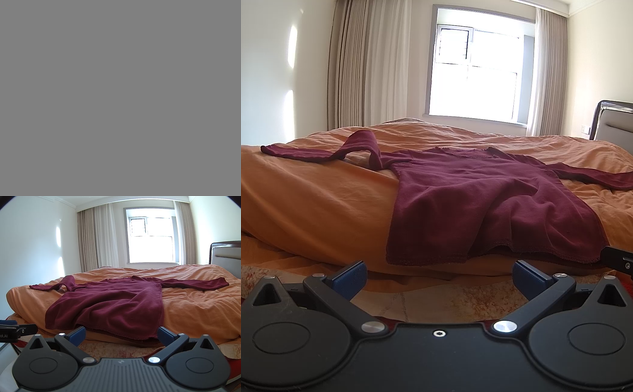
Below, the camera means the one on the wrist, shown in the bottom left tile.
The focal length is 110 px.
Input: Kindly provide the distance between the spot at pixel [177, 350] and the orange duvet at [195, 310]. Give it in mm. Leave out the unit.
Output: 261
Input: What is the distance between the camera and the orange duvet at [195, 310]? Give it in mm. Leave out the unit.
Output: 266
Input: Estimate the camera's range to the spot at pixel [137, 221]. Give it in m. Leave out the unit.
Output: 3.085
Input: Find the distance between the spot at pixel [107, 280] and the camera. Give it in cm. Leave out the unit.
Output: 69.9
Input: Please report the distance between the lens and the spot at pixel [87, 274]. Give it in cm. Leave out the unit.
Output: 93.6
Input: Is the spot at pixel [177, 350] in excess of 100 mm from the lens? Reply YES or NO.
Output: NO
